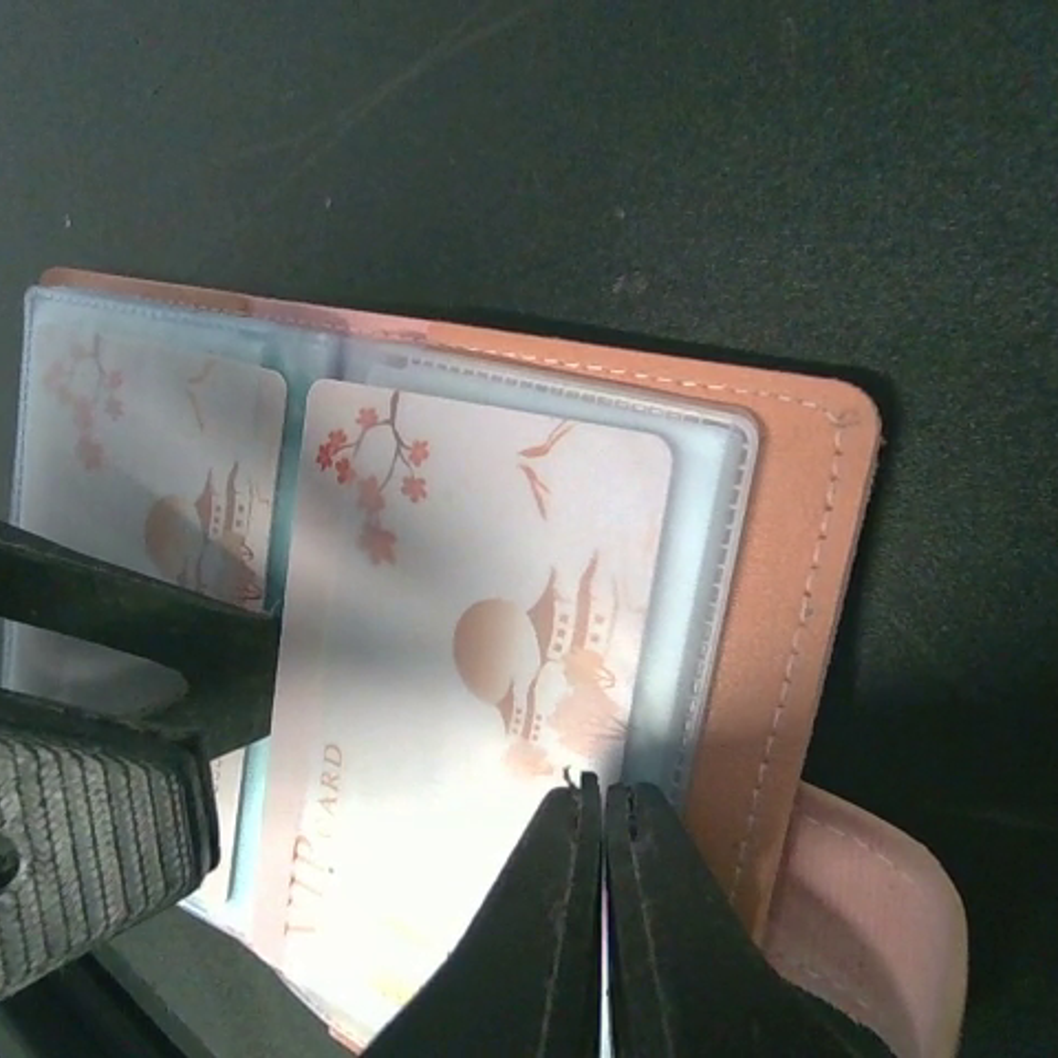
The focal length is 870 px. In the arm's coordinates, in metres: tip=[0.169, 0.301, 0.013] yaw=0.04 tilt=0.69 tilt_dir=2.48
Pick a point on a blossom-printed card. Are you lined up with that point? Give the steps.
Blossom-printed card: at (472, 552)
Spot straight below the gripper: (604, 831)
Error right in the picture ≈ -0.017 m
Error up in the picture ≈ 0.031 m
Picture right, in the arm's axes = (cos(yaw), sin(yaw)) = (cos(0.04), sin(0.04)) = (0.999, 0.040)
Picture up, in the arm's axes = (-sin(yaw), cos(yaw)) = (-0.040, 0.999)
Move = error right × picture right + error up × picture up = -0.017 × (0.999, 0.040) + 0.031 × (-0.040, 0.999) = (-0.018, 0.030) m
New position = tip + move = (0.169, 0.301) + (-0.018, 0.030) = (0.151, 0.331) m
Distance to move = √((-0.018)² + 0.030²) = 0.035 m
Lined up (within 0.02 m)? 0.035 ≥ 0.02, so no
